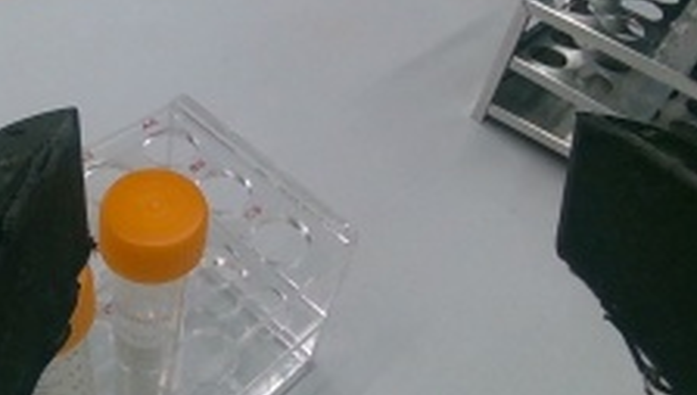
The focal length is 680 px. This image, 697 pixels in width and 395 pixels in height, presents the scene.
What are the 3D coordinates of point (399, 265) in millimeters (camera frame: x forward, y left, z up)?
(287, -20, -28)

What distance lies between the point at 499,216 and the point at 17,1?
0.925 feet

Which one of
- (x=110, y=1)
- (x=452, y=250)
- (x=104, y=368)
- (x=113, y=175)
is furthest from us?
(x=110, y=1)

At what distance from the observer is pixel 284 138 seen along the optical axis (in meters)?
0.324

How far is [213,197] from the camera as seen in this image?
19.8 cm

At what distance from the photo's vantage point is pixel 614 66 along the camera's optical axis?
0.328 metres

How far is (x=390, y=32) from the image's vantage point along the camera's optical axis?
15.87 inches

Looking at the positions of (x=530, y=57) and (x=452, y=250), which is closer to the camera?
(x=452, y=250)

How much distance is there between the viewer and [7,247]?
0.070m

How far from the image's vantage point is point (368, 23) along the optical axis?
0.405m

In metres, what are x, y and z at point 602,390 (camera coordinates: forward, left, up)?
(0.268, -0.091, -0.070)

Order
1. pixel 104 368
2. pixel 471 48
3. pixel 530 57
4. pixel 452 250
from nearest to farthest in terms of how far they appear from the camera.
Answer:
pixel 104 368 < pixel 452 250 < pixel 530 57 < pixel 471 48

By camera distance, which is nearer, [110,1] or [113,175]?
[113,175]

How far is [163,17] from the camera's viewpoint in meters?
0.370

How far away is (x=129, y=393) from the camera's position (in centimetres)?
15.8

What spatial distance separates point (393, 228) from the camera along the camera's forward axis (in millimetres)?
301

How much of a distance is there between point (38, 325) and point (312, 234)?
0.120 meters

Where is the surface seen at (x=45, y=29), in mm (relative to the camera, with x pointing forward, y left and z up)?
(342, 164, 91)

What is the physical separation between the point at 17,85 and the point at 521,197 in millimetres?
248

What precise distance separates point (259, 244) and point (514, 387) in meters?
0.123

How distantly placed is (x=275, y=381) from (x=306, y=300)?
56 millimetres

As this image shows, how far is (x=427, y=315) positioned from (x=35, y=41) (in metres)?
0.239

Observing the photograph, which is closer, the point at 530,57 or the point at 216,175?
the point at 216,175
